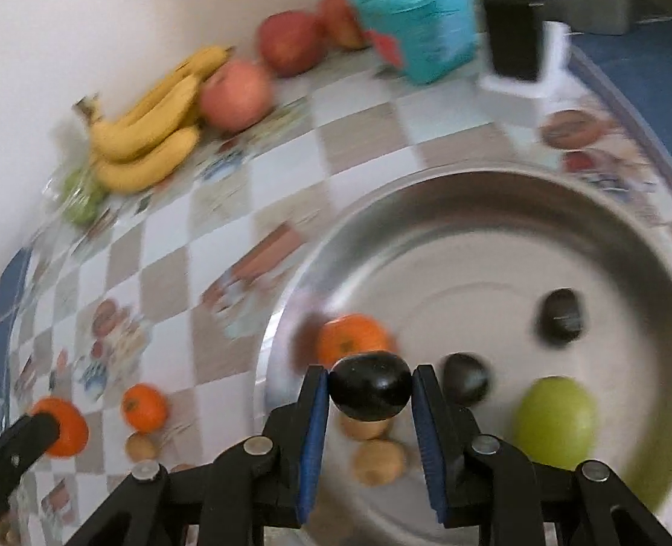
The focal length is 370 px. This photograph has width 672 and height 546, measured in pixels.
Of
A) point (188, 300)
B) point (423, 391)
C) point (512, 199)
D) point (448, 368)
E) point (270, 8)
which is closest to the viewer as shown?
point (423, 391)

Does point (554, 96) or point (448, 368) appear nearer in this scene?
point (448, 368)

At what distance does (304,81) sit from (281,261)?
0.207 m

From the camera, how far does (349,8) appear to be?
0.943 ft

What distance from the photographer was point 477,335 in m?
0.183

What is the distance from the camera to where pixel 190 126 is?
35.4 centimetres

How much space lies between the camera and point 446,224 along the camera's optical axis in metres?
0.205

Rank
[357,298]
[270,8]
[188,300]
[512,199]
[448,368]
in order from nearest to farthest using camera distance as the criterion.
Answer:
[448,368] → [512,199] → [357,298] → [188,300] → [270,8]

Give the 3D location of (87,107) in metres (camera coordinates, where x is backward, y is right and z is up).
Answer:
(-0.345, -0.308, 0.201)

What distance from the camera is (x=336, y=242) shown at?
207 millimetres

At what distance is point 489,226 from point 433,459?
153 millimetres

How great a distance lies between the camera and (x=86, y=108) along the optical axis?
0.344m

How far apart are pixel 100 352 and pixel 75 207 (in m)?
0.204

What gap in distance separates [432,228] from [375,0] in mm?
177

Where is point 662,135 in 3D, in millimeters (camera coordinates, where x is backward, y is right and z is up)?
(-173, 228, 101)

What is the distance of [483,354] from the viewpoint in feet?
0.583

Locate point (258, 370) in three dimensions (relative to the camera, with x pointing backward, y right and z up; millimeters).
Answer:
(-190, -42, -52)

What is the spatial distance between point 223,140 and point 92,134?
180 mm

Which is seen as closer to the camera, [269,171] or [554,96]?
[554,96]

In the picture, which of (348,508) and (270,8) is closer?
(348,508)

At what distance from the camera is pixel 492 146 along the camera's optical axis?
0.225 meters

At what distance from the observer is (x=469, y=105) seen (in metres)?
0.247

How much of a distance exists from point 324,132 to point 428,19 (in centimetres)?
12.5
